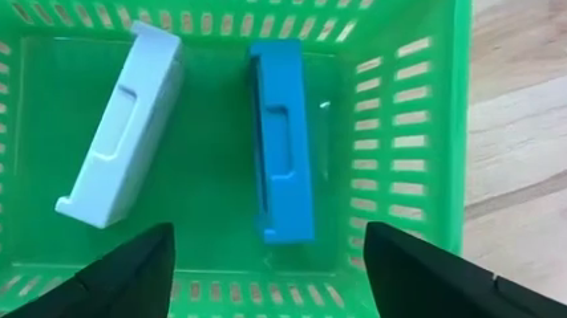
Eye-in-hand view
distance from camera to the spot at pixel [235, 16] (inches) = 6
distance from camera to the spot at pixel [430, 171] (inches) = 5
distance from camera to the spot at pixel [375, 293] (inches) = 4
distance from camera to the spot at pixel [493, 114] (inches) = 7
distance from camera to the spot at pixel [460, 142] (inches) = 5
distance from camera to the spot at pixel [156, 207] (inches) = 6
